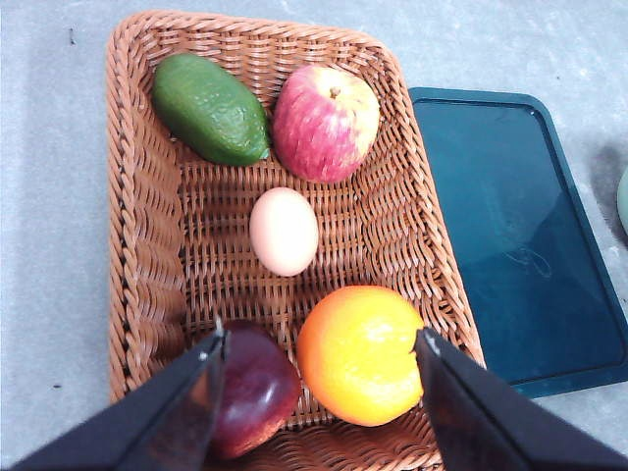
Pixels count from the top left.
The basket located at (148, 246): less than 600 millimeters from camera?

Yes

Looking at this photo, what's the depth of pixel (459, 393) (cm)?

Around 9.5 centimeters

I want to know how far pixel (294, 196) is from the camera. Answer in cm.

Around 28.5 centimeters

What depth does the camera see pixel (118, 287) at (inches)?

Around 8.7 inches

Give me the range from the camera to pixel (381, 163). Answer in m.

Around 0.327 meters

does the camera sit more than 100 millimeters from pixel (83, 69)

Yes

